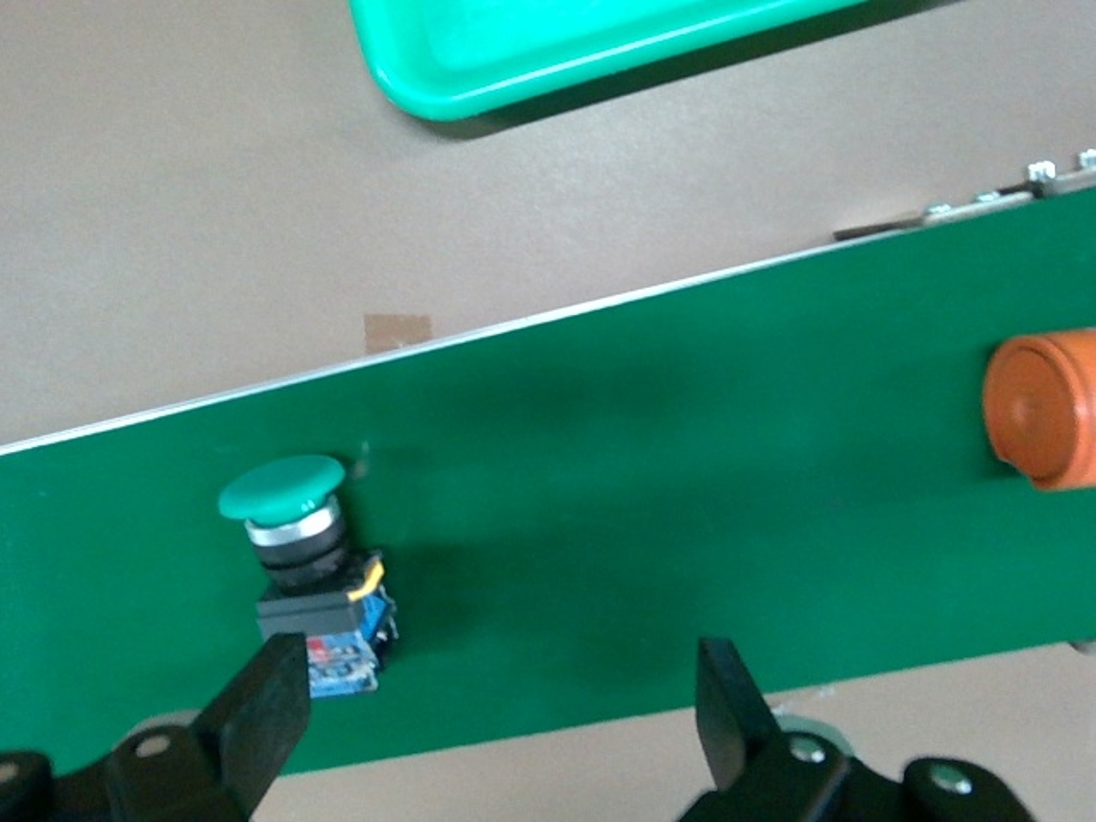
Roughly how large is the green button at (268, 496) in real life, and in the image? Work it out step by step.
Physical size ≈ 3.9 cm
Endpoints: (222, 512), (345, 471)
Apparent size = √((345 - 222)² + (512 - 471)²) = 130 px
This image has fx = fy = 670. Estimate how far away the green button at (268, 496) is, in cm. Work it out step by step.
Depth = focal length · physical size / apparent size = 670 · 3.9 / 130 = 20.1 cm
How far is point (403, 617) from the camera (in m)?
0.24
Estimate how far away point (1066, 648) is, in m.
0.30
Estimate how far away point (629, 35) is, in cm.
23.9
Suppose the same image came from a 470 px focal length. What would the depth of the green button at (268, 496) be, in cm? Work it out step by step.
Depth = focal length · physical size / apparent size = 470 · 3.9 / 130 = 14.1 cm
